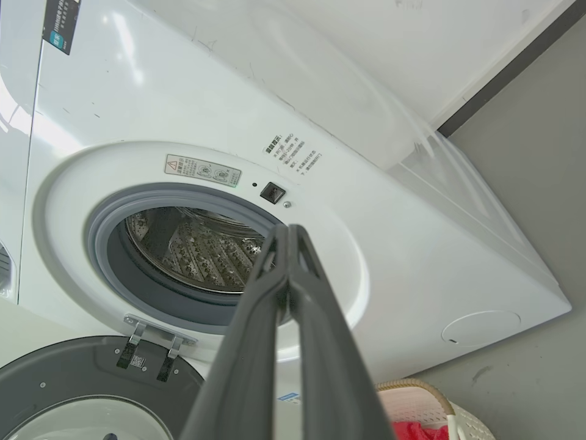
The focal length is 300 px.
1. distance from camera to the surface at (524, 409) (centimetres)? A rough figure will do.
Approximately 44 centimetres.
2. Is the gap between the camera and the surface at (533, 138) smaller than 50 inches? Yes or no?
yes
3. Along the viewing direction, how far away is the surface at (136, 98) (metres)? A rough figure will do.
I'd estimate 0.26 metres.
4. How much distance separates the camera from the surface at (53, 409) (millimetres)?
448 millimetres or so.
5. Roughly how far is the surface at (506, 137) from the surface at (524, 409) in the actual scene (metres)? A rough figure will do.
Estimated: 0.57 metres.
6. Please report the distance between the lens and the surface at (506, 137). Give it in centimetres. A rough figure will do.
Roughly 71 centimetres from the viewpoint.
